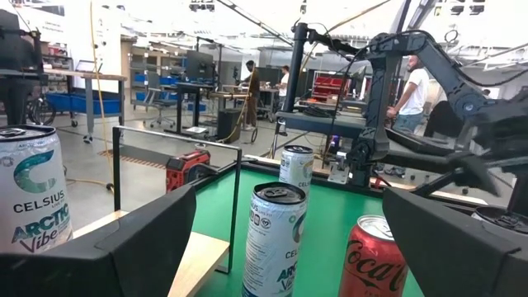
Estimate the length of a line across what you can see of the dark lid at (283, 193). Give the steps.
Physical span ≈ 4.9 cm
Endpoints: (255, 193), (304, 193)
Span in pixels = 304 - 255 = 49 px
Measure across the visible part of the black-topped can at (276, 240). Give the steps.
Physical span ≈ 5.2 cm
Endpoints: (247, 237), (300, 243)
Span in pixels = sqrt((300 - 247)^2 + (243 - 237)^2) = 53 px
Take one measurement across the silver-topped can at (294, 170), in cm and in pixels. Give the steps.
Physical span ≈ 5.4 cm
Endpoints: (280, 169), (311, 172)
Span in pixels = sqrt((311 - 280)^2 + (172 - 169)^2) = 31 px
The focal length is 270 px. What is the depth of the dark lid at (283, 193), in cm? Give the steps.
Distance = focal length * physical span / span in pixels = 270 * 4.9 / 49 = 27.0 cm
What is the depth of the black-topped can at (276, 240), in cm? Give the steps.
Distance = focal length * physical span / span in pixels = 270 * 5.2 / 53 = 26.5 cm
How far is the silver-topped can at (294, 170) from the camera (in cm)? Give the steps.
Distance = focal length * physical span / span in pixels = 270 * 5.4 / 31 = 47.0 cm
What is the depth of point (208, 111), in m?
5.359
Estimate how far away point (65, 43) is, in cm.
417.9
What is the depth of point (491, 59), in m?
4.296
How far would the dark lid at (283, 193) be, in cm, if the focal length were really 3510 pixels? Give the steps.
Distance = focal length * physical span / span in pixels = 3510 * 4.9 / 49 = 351.0 cm
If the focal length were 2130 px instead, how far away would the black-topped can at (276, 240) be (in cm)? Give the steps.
Distance = focal length * physical span / span in pixels = 2130 * 5.2 / 53 = 209.0 cm
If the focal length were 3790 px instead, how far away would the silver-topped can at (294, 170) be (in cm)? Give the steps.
Distance = focal length * physical span / span in pixels = 3790 * 5.4 / 31 = 660.2 cm
